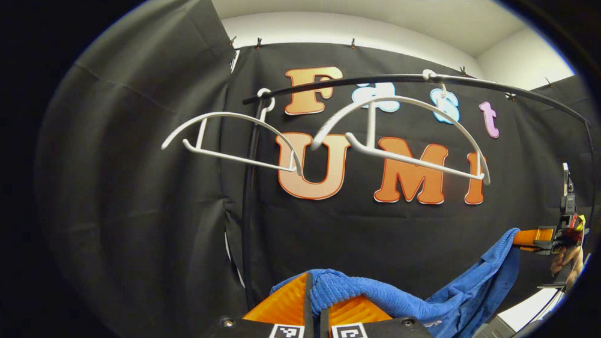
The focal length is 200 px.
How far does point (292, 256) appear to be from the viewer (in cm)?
77.8

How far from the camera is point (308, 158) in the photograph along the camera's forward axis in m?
0.782

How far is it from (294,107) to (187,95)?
0.469 m

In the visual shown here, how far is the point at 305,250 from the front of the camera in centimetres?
77.7

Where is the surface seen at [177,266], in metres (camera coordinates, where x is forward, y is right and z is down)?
(0.515, -0.472, 0.391)

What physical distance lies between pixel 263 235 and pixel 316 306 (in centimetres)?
82.7

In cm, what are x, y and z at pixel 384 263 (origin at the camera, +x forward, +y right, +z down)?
(70.1, 37.1, 48.1)

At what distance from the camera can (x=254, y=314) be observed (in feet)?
0.234

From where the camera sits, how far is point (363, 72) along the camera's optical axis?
82.2 cm

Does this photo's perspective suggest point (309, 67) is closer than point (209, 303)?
No

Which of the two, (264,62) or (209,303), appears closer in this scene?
(209,303)

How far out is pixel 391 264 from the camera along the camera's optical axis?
694 mm

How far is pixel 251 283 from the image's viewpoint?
1.118 feet

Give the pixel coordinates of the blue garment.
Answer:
(415, 303)

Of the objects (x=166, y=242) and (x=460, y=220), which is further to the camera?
(x=460, y=220)

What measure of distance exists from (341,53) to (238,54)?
2.035ft

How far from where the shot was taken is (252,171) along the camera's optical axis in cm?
38.0

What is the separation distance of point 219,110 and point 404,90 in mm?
905
